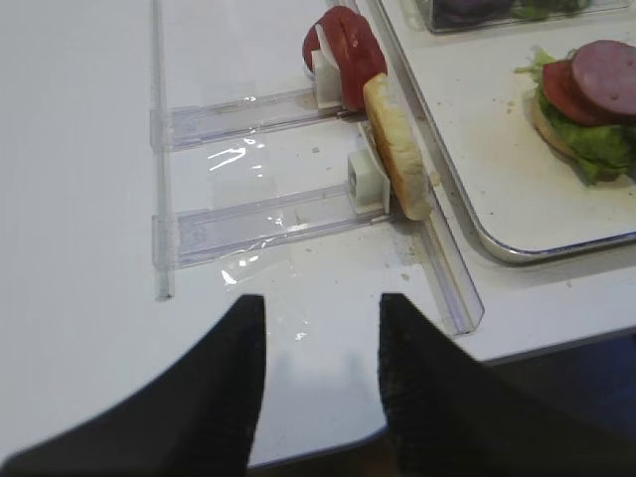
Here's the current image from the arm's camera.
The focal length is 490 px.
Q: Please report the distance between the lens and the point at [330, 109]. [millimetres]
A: Roughly 398 mm from the viewpoint.
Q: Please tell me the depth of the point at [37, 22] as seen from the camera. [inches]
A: The camera is 18.9 in from the point at [37, 22].
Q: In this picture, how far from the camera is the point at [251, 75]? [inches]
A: 16.8 in, roughly.
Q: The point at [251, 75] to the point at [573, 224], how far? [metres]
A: That's roughly 0.280 m.
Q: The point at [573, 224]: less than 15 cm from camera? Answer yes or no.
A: no
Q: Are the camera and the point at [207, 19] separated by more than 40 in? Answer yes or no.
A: no
